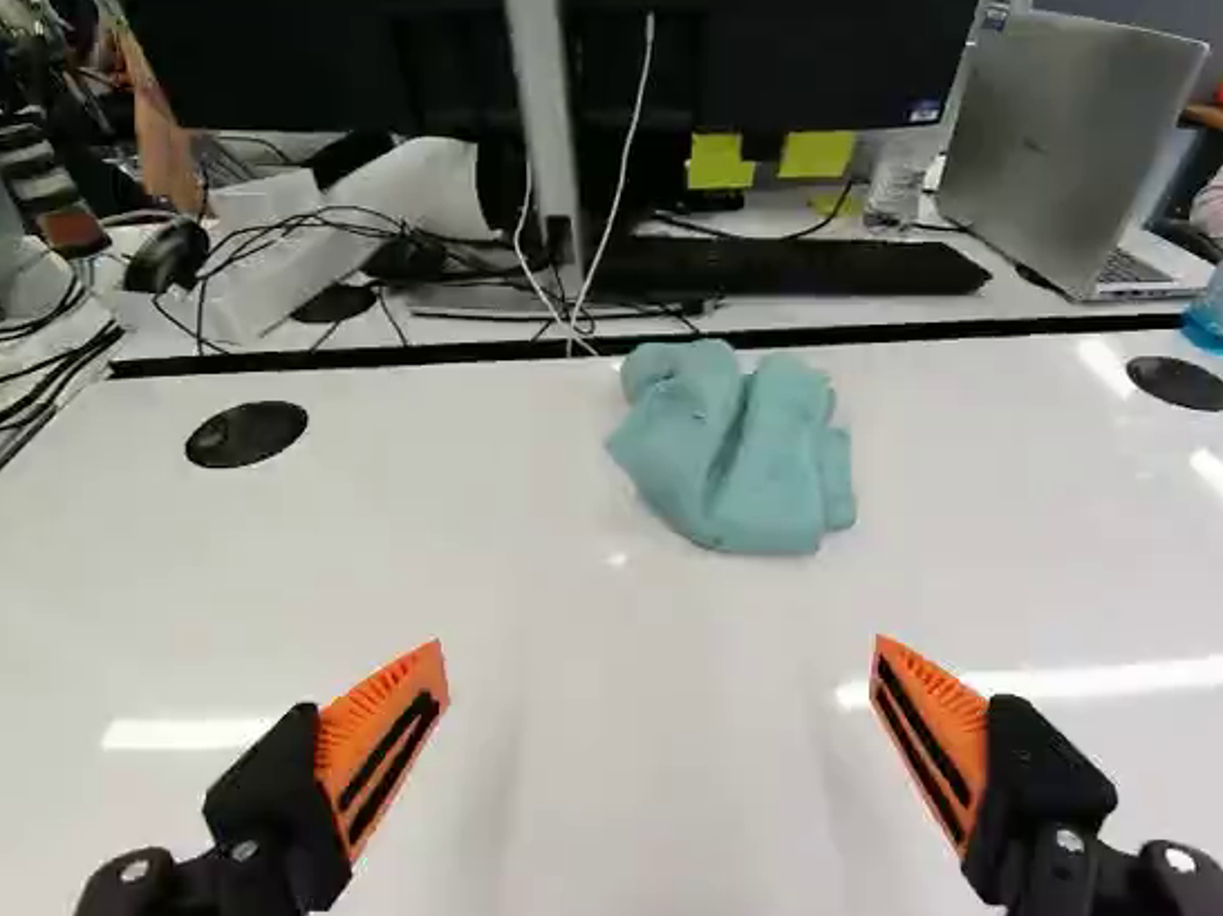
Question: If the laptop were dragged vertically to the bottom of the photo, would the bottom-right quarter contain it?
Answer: Yes

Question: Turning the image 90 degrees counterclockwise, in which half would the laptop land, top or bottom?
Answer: Top

